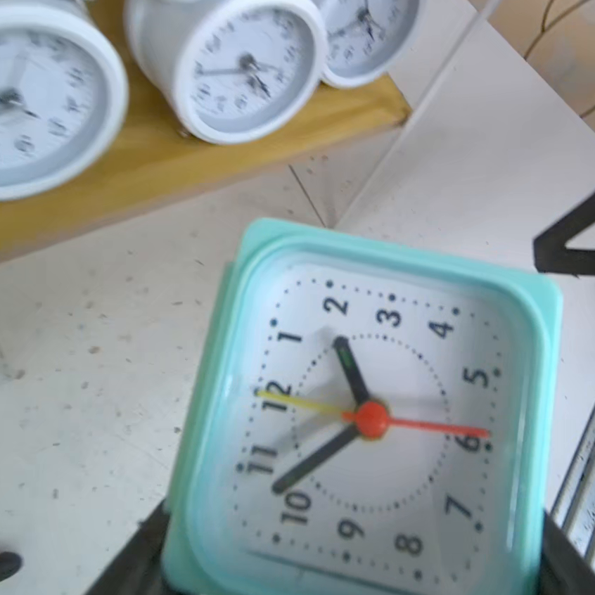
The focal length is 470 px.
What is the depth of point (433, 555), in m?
0.072
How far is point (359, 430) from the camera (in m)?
0.076
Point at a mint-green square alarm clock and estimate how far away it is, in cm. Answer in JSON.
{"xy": [414, 456], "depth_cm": 7.5}
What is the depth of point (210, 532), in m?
0.072
